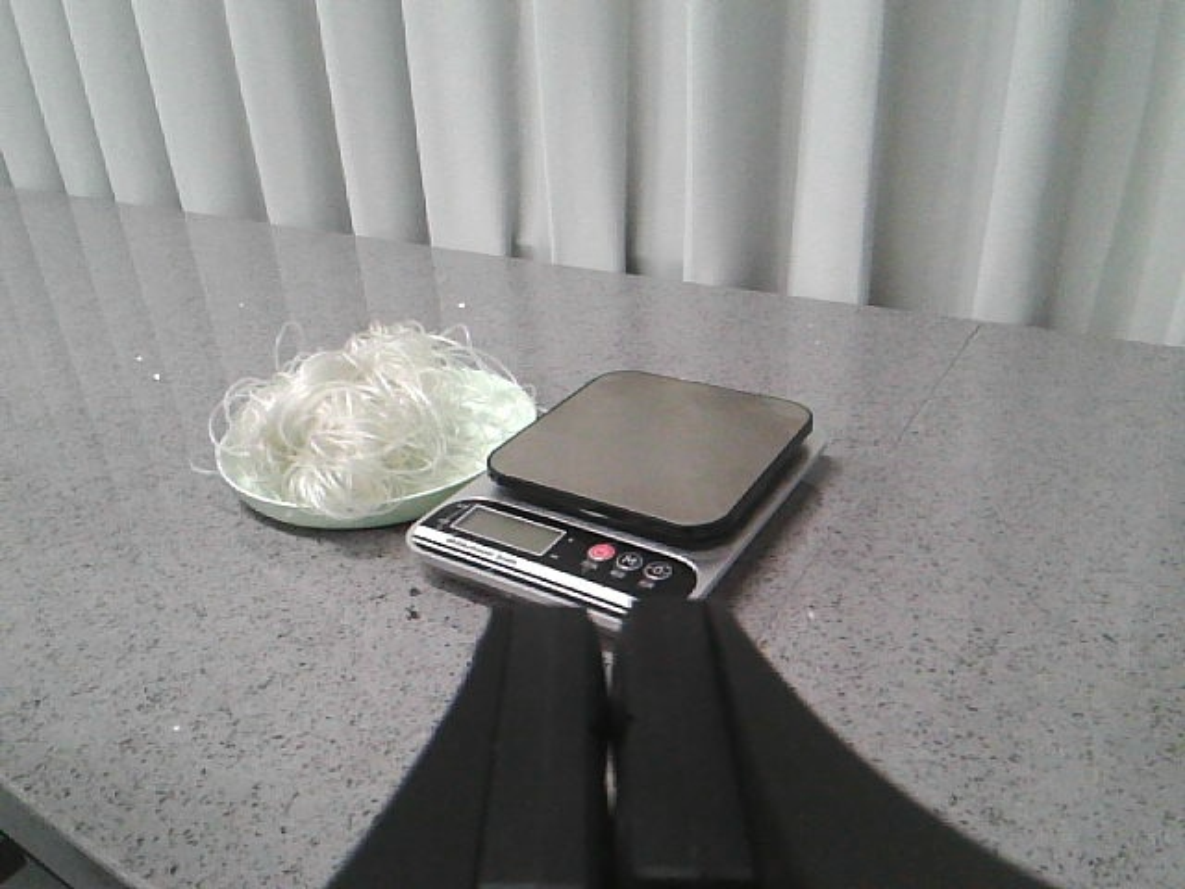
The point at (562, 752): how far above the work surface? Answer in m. Its height is 0.197 meters.
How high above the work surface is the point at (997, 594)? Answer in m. Its height is 0.000 meters.
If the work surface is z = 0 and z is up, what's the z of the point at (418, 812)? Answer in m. Its height is 0.199 meters.
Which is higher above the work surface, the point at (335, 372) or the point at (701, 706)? It's the point at (701, 706).
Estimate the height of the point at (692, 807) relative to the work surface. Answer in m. Its height is 0.196 meters.
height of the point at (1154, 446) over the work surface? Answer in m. Its height is 0.000 meters.
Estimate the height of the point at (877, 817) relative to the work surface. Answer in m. Its height is 0.199 meters.
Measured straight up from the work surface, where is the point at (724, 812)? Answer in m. It's 0.195 meters up.
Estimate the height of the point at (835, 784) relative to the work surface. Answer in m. It's 0.198 meters up.
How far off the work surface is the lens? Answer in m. It's 0.258 meters up.
